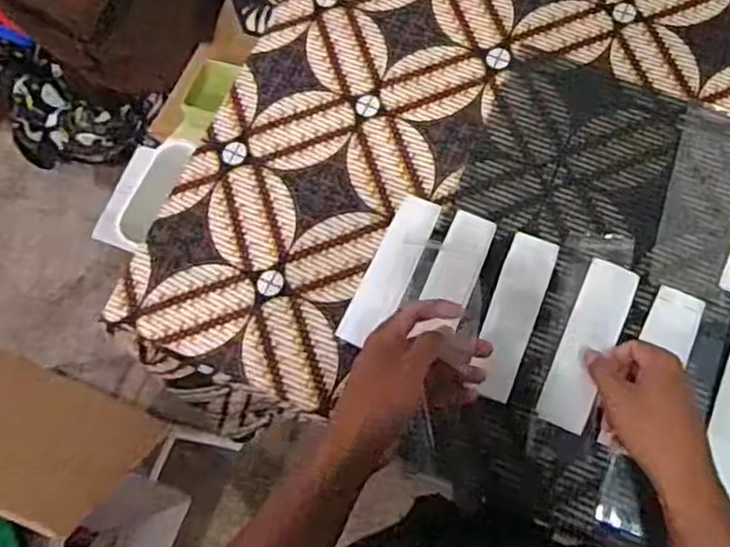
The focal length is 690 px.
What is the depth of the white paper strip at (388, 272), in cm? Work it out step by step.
Edge pixels: (426, 200), (354, 347)
True size ≈ 16.2 cm
Size in the image = sqrt((426 - 354)^2 + (347 - 200)^2) = 164 px
Depth = focal length * true size / size in the image = 690 * 16.2 / 164 = 68.2 cm
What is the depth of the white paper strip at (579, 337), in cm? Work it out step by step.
Edge pixels: (617, 264), (556, 427)
True size ≈ 16.0 cm
Size in the image = sqrt((617 - 556)^2 + (427 - 264)^2) = 174 px
Depth = focal length * true size / size in the image = 690 * 16.0 / 174 = 63.4 cm
